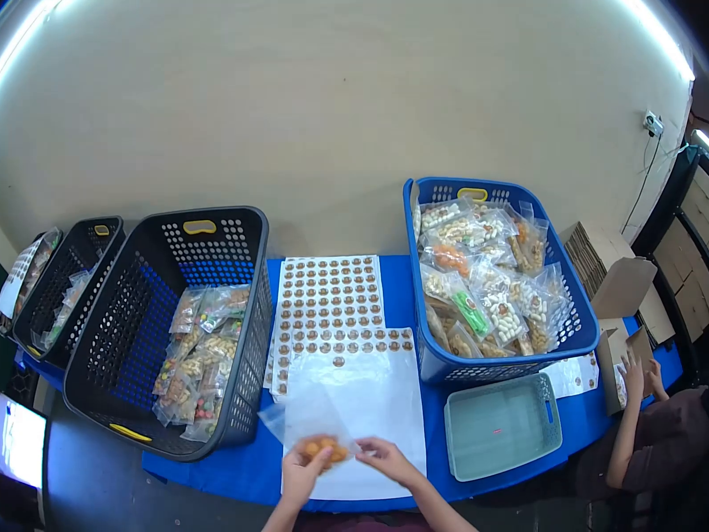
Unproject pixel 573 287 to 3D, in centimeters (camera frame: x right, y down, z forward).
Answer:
(55.4, 5.0, 51.9)

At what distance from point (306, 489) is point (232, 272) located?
2.033ft

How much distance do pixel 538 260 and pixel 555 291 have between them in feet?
0.41

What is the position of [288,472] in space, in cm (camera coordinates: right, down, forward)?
(-9.3, 30.4, 30.6)

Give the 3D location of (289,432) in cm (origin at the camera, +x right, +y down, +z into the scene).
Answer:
(-15.1, 40.1, 55.4)

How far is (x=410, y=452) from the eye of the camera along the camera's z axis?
53.6 cm

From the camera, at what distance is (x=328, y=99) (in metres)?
0.78

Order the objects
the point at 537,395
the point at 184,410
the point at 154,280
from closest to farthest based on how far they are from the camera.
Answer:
the point at 184,410 < the point at 537,395 < the point at 154,280

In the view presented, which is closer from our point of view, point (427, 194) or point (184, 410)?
point (184, 410)

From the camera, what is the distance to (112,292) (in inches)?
18.79

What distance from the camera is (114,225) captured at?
2.167 feet

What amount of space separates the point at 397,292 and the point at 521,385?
19.42 inches

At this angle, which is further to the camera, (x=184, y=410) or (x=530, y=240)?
(x=530, y=240)

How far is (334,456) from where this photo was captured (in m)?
0.34

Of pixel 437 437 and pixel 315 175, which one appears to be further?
pixel 315 175

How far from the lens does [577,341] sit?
0.46 metres

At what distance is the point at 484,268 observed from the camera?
2.065ft

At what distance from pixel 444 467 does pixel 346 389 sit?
1.114 ft

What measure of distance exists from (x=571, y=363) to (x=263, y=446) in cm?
101.7

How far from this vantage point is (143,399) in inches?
19.93

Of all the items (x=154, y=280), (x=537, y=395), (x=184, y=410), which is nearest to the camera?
(x=184, y=410)

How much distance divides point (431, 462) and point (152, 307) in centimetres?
87.4

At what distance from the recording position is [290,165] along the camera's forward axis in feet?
2.39
